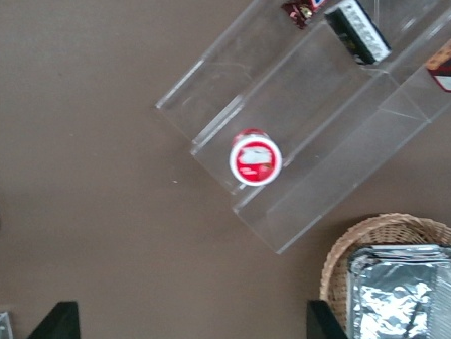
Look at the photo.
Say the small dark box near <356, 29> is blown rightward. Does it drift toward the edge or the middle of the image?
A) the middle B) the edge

B) the edge

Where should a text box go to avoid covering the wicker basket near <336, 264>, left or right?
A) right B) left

B) left

